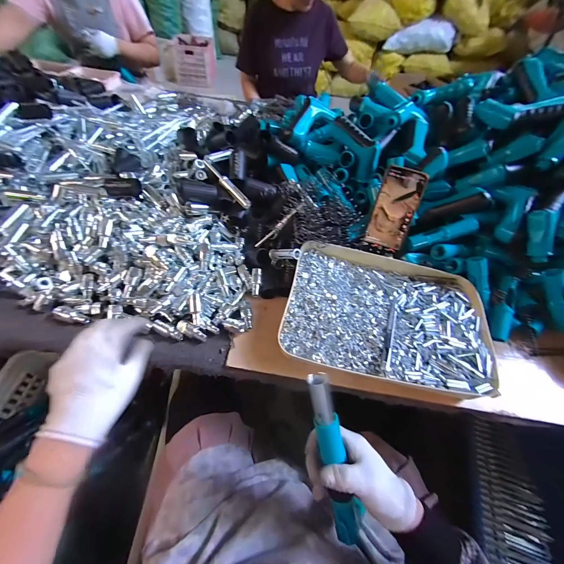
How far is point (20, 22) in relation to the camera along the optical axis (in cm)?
112.1

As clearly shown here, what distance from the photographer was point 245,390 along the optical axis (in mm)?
590

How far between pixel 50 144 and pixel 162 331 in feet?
2.214

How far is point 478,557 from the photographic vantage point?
0.912ft

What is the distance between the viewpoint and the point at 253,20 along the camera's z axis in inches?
48.61

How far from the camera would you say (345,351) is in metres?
0.369

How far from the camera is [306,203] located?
1.607 feet

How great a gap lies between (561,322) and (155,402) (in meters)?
0.836

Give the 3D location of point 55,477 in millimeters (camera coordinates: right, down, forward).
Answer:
(-229, 197, 254)

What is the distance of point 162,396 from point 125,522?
0.863 ft

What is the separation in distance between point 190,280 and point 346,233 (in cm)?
30.1

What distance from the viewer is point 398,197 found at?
475 mm

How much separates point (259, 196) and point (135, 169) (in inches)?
14.21

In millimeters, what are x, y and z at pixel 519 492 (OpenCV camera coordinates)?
(478, 424, 505)

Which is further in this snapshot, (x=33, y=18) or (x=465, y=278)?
(x=33, y=18)

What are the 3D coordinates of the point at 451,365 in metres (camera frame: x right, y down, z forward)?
(0.251, 0.123, 0.371)

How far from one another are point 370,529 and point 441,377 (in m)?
0.274

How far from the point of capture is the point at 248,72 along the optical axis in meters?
1.387

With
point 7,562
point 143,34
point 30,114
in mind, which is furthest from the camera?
point 143,34

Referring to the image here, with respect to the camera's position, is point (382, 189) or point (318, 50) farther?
point (318, 50)

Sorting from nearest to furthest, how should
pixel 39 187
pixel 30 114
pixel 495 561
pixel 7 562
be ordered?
pixel 7 562 < pixel 495 561 < pixel 39 187 < pixel 30 114

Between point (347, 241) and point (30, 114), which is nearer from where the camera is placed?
point (347, 241)

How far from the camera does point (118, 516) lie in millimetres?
545
